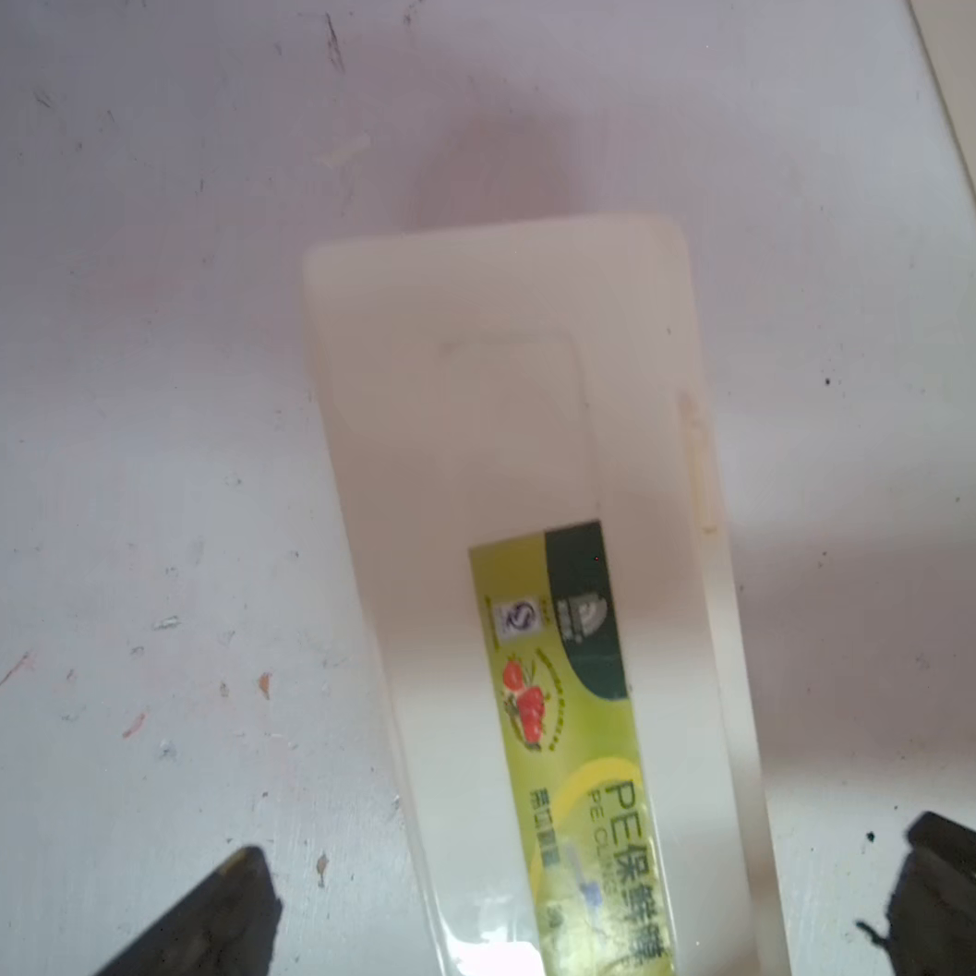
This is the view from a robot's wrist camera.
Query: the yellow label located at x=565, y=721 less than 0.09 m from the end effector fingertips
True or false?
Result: true
